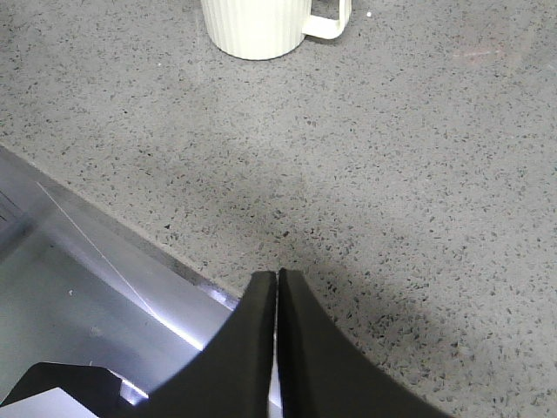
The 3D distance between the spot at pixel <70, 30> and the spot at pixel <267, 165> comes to 19.0cm.
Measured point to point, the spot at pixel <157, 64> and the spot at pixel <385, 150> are 16.8cm apart.
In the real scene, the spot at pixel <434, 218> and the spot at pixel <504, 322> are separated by 6.2cm, point to point.
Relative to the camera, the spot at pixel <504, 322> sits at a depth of 21.1cm.
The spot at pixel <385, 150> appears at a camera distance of 26.6cm.
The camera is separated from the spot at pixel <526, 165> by 25.9cm.
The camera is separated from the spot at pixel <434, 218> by 24.1cm.
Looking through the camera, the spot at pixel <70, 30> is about 32.1cm away.
